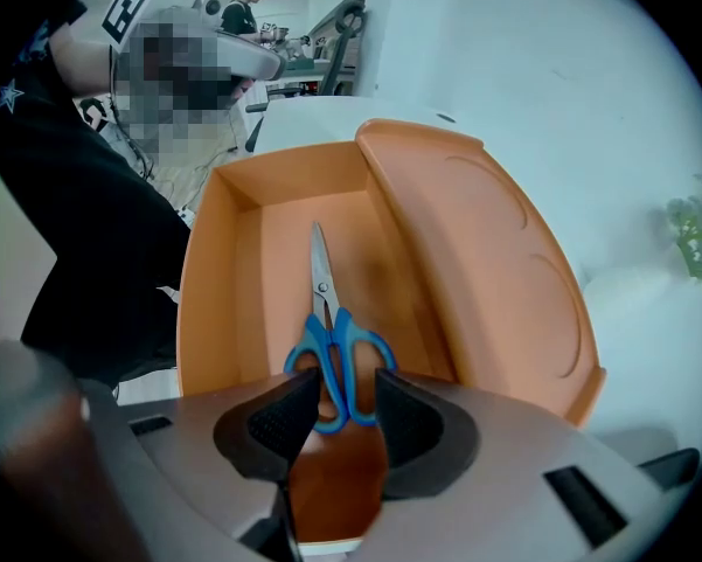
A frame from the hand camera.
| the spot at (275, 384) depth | 7.5 cm |
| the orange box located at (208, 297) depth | 9.9 cm |
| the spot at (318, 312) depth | 11.9 cm |
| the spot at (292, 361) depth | 12.0 cm |
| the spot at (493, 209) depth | 12.8 cm |
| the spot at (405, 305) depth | 13.9 cm |
